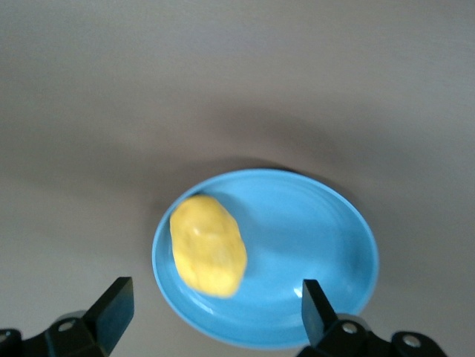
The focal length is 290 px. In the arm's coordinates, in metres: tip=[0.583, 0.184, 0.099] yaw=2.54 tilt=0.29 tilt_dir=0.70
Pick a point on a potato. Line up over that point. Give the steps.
Potato: at (208, 245)
Where the gripper would land: (231, 223)
Error right in the picture ≈ -0.016 m
Error up in the picture ≈ -0.012 m
Picture right, in the arm's axes = (cos(yaw), sin(yaw)) = (cos(2.54), sin(2.54)) = (-0.824, 0.566)
Picture up, in the arm's axes = (-sin(yaw), cos(yaw)) = (-0.566, -0.824)
Move = error right * picture right + error up * picture up = -0.016 * (-0.824, 0.566) + (-0.012) * (-0.566, -0.824) = (0.020, 0.001) m
New position = tip + move = (0.583, 0.184) + (0.020, 0.001) = (0.603, 0.185) m
Distance to move = sqrt(0.020^2 + 0.001^2) = 0.02002 m
Already lined up (within 0.02 m)? 0.02002 >= 0.02, so no
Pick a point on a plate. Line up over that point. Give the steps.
Plate: at (312, 238)
Where the gripper would land: (231, 223)
Error right in the picture ≈ 0.070 m
Error up in the picture ≈ -0.031 m
Picture right, in the arm's axes = (cos(yaw), sin(yaw)) = (cos(2.54), sin(2.54)) = (-0.824, 0.566)
Picture up, in the arm's axes = (-sin(yaw), cos(yaw)) = (-0.566, -0.824)
Move = error right * picture right + error up * picture up = 0.070 * (-0.824, 0.566) + (-0.031) * (-0.566, -0.824) = (-0.040, 0.065) m
New position = tip + move = (0.583, 0.184) + (-0.040, 0.065) = (0.543, 0.249) m
Distance to move = sqrt((-0.040)^2 + 0.065^2) = 0.076 m
Already lined up (within 0.02 m)? 0.076 >= 0.02, so no
